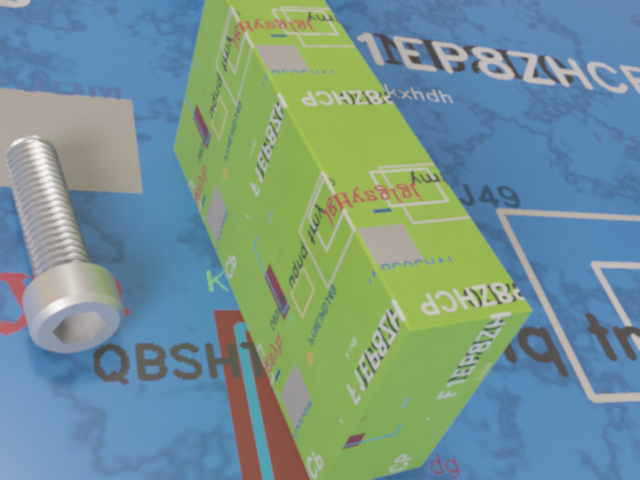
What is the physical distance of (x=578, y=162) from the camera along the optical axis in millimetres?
468

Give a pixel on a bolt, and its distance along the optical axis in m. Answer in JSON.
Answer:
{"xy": [59, 256], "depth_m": 0.289}

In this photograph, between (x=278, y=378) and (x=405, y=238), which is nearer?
(x=405, y=238)

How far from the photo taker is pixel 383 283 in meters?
0.231

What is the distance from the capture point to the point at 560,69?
21.18 inches

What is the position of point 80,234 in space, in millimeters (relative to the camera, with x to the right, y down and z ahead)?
(-86, -2, 305)

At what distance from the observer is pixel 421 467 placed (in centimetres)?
30.0

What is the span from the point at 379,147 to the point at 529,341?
0.134 metres

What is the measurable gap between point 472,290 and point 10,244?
178 mm

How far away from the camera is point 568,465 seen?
320mm

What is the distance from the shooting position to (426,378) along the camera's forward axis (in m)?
0.247

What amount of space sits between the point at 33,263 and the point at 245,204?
7.7 cm

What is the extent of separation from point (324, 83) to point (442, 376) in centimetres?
10.7

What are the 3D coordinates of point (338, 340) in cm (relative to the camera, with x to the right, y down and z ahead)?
(0.6, 3.0, 25.7)

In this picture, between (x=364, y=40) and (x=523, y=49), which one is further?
(x=523, y=49)

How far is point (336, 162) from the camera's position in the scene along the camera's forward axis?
0.854 feet

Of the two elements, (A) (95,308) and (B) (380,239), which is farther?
(A) (95,308)

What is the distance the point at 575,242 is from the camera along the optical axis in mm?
417
